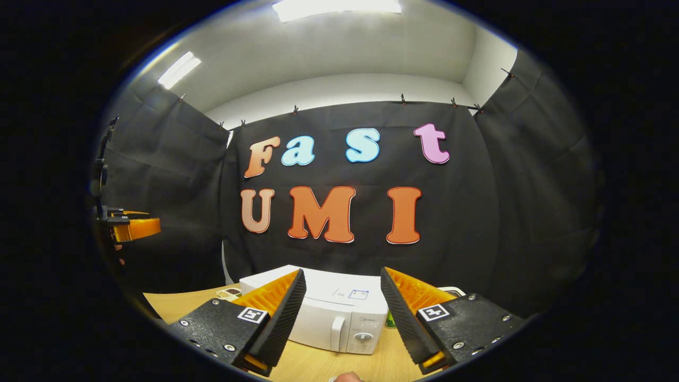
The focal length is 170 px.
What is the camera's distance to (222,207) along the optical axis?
93.0cm

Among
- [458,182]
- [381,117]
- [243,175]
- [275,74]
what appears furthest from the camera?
[275,74]

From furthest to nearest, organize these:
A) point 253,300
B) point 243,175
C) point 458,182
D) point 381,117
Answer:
point 243,175 → point 381,117 → point 458,182 → point 253,300

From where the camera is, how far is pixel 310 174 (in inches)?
33.86

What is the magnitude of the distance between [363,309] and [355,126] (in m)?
0.918

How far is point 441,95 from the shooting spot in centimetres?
122.4

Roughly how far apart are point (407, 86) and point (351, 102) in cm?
93.5

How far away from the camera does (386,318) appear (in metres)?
0.257

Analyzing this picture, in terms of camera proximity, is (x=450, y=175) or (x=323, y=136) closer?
(x=450, y=175)

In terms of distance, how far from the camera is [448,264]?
1.971ft

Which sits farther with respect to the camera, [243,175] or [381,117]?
[243,175]

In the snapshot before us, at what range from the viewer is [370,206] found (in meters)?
0.750

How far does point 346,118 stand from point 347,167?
36.0 cm

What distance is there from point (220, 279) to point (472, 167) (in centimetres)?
179.9

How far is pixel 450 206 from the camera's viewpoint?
0.654 meters

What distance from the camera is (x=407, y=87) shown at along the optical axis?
1.329m

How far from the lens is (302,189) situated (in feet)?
2.787

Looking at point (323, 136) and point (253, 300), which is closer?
point (253, 300)

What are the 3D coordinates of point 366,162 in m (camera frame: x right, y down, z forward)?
(0.122, -0.181, 0.794)

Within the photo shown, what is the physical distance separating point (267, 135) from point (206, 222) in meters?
0.811

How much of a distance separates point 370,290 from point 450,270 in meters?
0.478

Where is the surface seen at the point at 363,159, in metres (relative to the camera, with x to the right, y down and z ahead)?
(0.108, -0.194, 0.801)

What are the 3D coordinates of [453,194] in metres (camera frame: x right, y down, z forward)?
(0.522, -0.003, 0.659)
